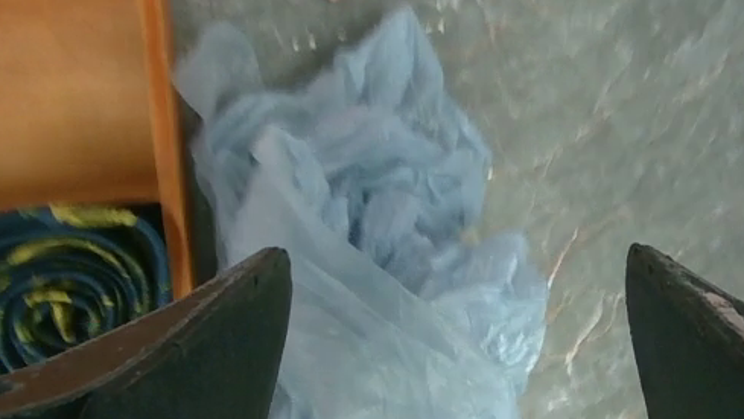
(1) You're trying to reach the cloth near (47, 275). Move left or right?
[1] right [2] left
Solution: [2] left
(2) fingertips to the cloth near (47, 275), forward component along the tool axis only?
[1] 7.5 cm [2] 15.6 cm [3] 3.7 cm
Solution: [3] 3.7 cm
